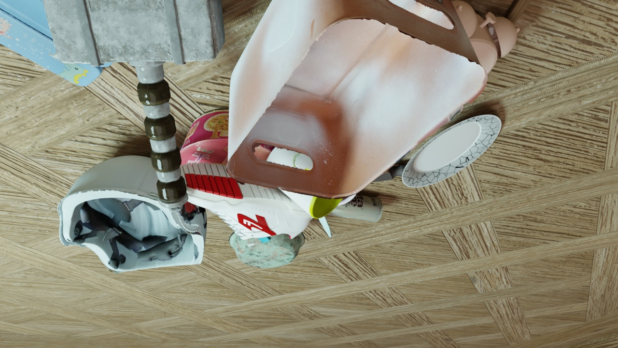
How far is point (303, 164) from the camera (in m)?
0.632
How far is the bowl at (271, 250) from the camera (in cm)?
91.2
